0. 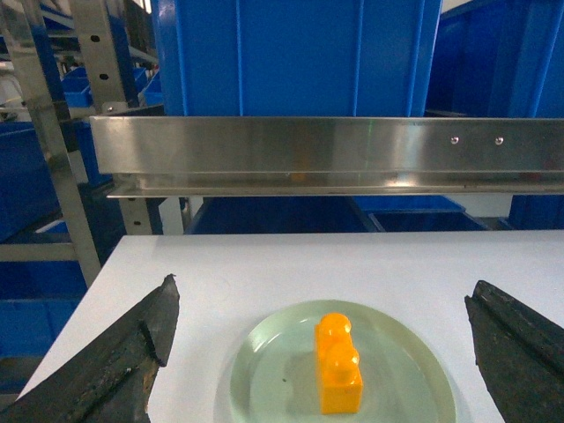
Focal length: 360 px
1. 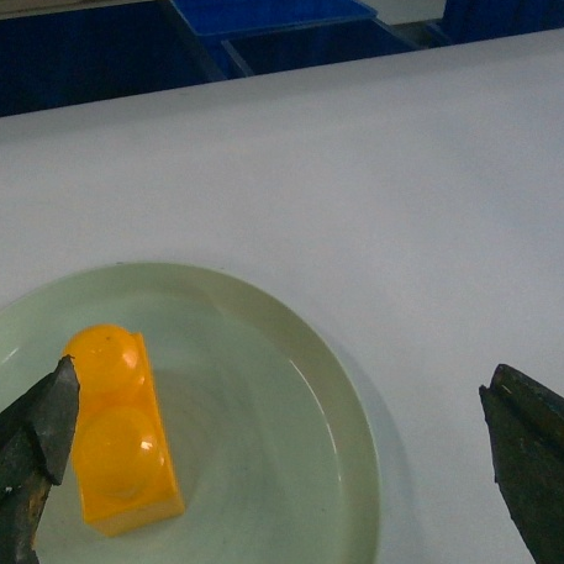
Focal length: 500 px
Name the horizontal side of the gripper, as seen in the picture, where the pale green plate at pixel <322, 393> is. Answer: Right
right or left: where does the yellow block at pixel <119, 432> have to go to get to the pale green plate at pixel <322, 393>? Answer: Right
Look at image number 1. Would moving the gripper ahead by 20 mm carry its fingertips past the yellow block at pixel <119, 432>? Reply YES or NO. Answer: NO
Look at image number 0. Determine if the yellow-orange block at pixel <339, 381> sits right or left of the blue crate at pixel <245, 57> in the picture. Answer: Right
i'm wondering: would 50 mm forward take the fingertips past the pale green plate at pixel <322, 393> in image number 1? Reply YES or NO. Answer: NO
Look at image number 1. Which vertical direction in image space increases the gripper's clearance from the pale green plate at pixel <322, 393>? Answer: Up
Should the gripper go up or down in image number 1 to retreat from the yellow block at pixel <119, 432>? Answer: Up
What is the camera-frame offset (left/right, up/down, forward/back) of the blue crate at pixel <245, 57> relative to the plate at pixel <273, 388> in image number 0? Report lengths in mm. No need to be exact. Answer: Left 36 mm, then up 324 mm, then forward 95 mm
